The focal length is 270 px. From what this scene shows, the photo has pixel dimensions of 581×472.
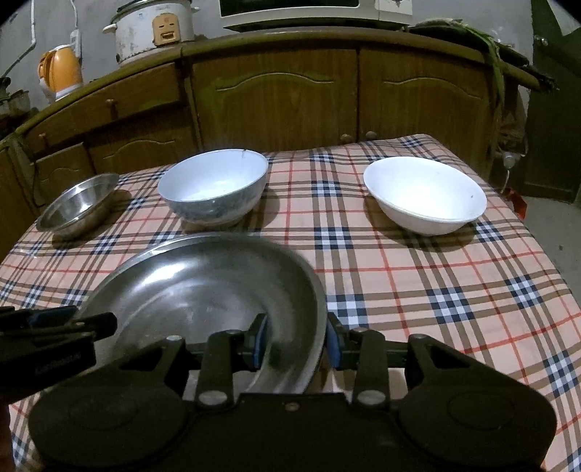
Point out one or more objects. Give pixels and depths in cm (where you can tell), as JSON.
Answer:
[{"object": "white bowl", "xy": [425, 194], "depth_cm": 31.7}, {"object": "table", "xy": [454, 291], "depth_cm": 22.1}, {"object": "grey-white bowl", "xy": [214, 189]}, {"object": "steel plate", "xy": [203, 287], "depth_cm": 21.2}, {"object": "steel bowl", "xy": [78, 205], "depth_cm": 37.4}]

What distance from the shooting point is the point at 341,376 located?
173 millimetres

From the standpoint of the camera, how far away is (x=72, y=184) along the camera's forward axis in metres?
0.665

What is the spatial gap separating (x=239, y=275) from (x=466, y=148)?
0.660 m

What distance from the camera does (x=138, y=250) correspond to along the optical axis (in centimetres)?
29.5

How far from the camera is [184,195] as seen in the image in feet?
1.041

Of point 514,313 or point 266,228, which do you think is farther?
point 266,228

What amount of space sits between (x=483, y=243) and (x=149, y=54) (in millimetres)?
913

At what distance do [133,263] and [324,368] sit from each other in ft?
0.582

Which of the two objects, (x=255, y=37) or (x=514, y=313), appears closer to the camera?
(x=514, y=313)

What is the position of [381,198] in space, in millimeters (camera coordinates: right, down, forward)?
(89, -55, 256)

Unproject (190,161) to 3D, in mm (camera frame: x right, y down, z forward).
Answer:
(-133, -121, 322)

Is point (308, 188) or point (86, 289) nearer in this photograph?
point (86, 289)

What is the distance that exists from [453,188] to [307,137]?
38.2cm

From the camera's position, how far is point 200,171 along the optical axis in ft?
1.088

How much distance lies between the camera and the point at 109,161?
0.636m

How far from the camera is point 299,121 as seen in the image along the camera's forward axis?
56.0cm

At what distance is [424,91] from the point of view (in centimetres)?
47.6
